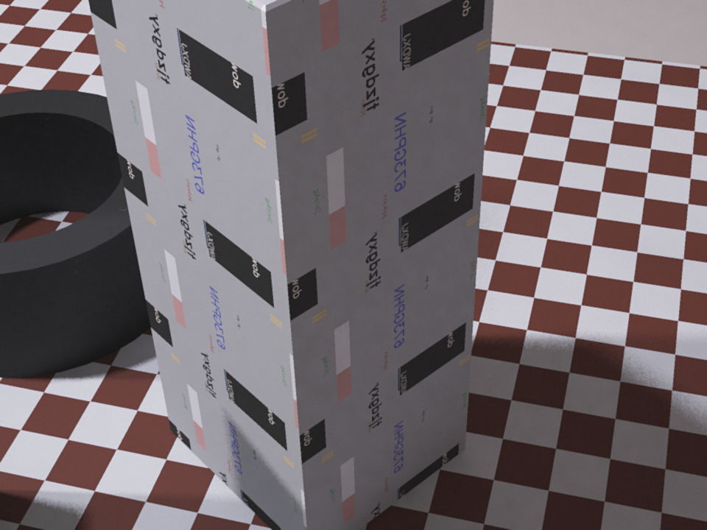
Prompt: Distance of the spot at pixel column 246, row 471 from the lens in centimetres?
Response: 34.9 cm

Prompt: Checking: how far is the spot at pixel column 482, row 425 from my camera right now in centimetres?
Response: 38.5 cm

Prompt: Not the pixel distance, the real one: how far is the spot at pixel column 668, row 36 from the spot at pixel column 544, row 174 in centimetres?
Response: 135.7 cm

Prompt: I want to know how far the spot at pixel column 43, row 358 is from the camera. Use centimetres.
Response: 40.1 cm

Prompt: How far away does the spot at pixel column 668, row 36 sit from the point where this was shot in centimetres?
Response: 175.0 cm

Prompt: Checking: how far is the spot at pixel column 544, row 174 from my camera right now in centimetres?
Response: 48.6 cm

